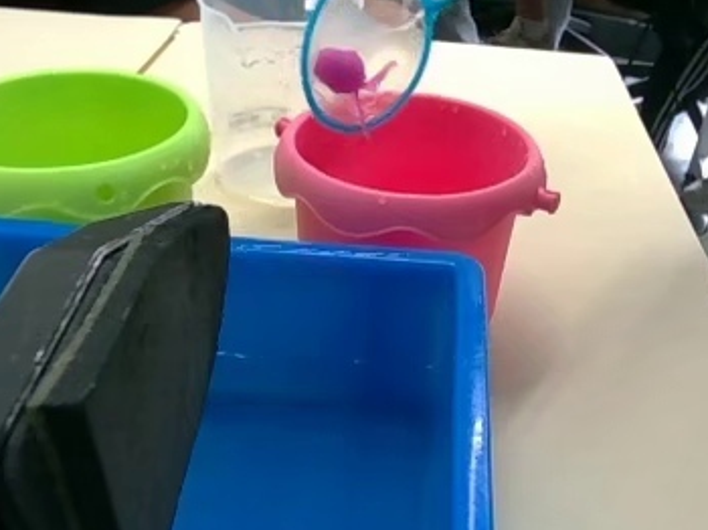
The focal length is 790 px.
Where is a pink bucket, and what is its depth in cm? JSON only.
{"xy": [444, 179], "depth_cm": 37.5}
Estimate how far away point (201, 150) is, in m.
0.325
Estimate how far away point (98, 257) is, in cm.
7.0
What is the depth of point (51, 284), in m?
0.067
